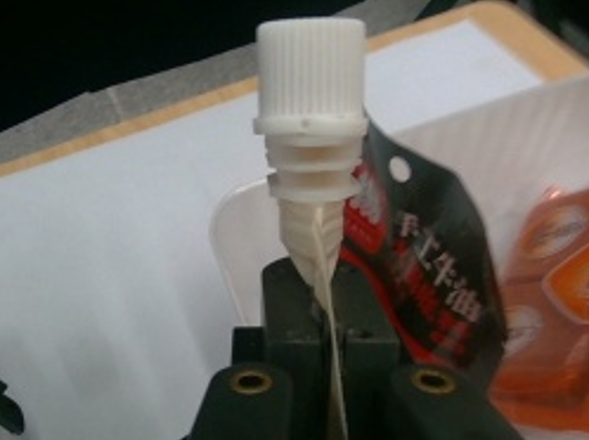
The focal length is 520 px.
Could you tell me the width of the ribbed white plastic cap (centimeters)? 1.8 centimetres.
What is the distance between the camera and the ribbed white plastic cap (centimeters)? 8.5 centimetres.
